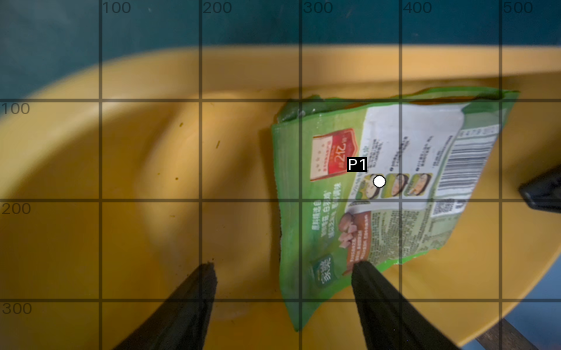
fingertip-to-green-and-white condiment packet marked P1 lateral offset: 6 cm to the right
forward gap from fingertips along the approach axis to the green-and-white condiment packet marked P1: 5 cm
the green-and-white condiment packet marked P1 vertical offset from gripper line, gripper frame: 2 cm up
